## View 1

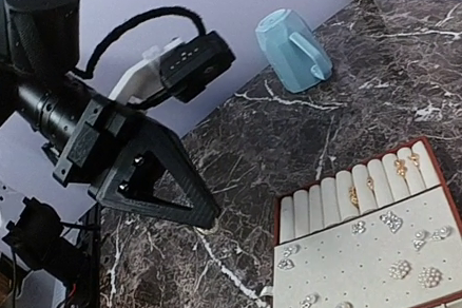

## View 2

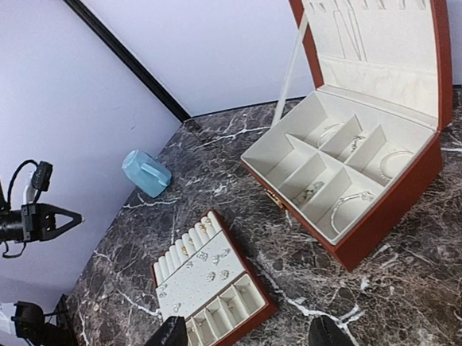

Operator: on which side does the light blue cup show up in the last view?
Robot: left
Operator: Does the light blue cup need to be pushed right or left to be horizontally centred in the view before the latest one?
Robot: left
